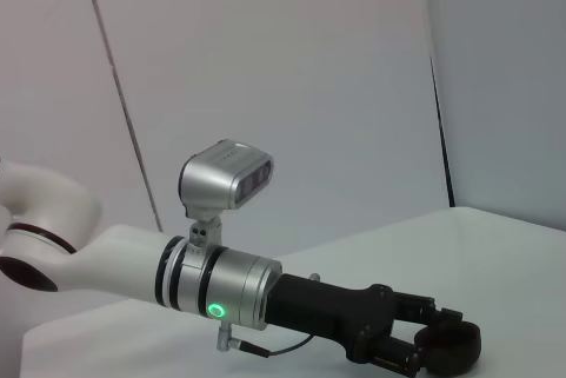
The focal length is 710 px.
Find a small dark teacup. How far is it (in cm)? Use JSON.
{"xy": [454, 349], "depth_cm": 52.9}
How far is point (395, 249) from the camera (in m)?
0.894
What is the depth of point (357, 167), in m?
0.958
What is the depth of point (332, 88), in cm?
91.2
